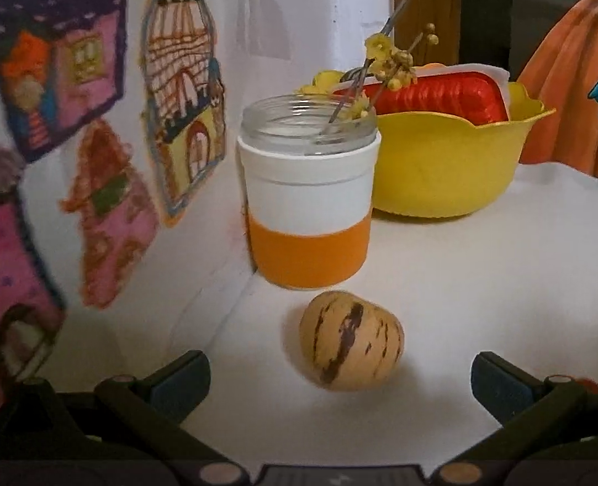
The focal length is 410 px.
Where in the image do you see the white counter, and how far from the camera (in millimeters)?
[558,270], 258 millimeters

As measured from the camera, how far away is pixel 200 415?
17.9 cm

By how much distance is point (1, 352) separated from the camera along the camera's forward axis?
8.7 centimetres

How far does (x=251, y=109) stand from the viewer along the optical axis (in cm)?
23.8

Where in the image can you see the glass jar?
(310,204)

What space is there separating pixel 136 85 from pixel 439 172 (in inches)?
8.22

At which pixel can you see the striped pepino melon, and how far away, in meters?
(351,349), 0.165 meters

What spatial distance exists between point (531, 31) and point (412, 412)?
638mm

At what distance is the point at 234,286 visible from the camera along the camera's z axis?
0.253 metres

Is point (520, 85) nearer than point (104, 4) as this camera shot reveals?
No

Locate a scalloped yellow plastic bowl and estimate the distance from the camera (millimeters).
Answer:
(448, 160), 262 millimeters

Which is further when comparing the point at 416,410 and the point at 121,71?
the point at 416,410

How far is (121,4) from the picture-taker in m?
0.114

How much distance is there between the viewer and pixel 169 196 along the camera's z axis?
0.546ft

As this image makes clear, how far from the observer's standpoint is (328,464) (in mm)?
156

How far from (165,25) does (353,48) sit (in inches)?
13.38

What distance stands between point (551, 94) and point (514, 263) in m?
0.483

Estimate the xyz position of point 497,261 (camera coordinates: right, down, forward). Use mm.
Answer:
(144, 13, 273)

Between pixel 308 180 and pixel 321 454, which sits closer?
pixel 321 454

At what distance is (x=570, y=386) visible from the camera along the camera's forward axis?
0.273 feet

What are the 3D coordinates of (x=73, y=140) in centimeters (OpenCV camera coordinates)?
(-6.7, -3.0, 10.5)
